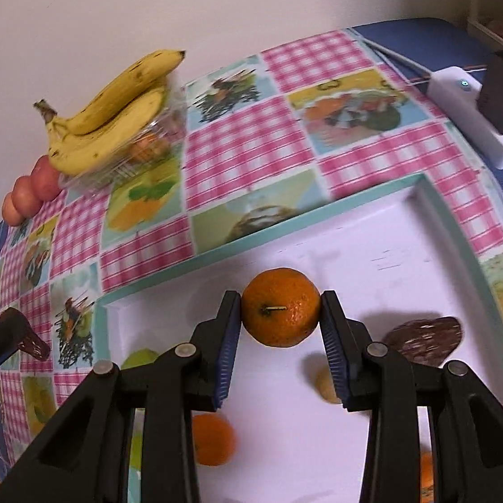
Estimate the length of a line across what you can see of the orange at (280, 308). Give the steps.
Physical size ≈ 3.4 cm
Edges: (280, 268), (280, 347)
Apparent size = 347 − 268 = 79 px
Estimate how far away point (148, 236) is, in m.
0.245
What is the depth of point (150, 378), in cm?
6.1
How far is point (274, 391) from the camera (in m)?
0.163
